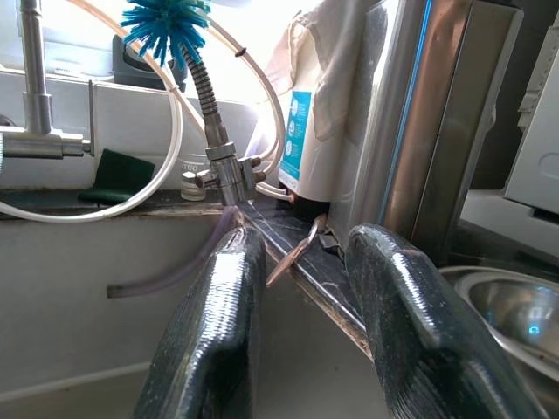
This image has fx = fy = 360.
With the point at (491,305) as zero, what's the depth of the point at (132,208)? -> 17.3 centimetres
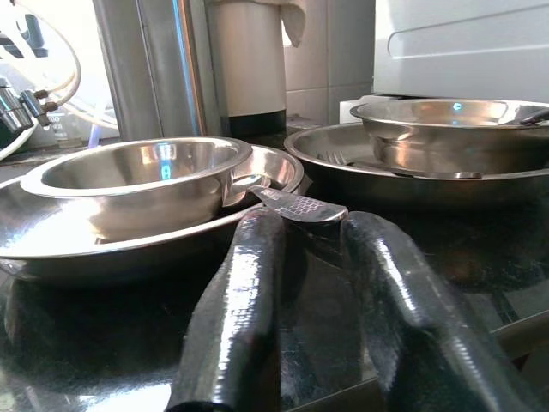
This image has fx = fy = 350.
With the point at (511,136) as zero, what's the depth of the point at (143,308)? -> -3.8 centimetres
